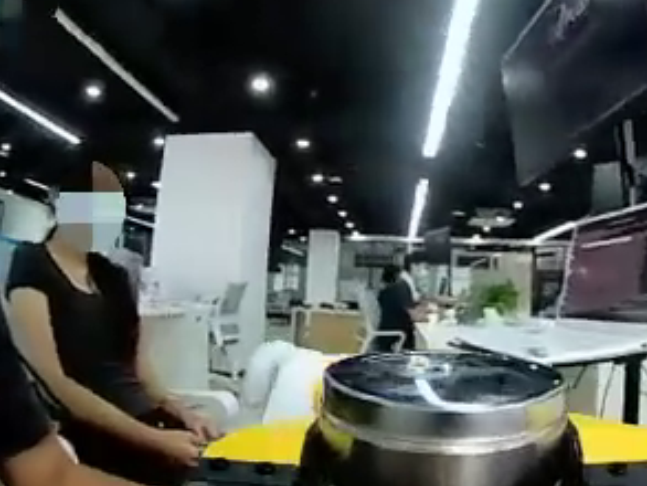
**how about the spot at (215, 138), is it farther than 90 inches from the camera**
Yes

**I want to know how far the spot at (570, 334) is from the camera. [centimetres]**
73.2

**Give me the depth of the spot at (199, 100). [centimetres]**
480.2

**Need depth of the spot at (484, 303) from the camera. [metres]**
3.085

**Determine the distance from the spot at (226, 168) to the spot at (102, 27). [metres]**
2.030

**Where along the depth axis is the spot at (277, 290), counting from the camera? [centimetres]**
685.5

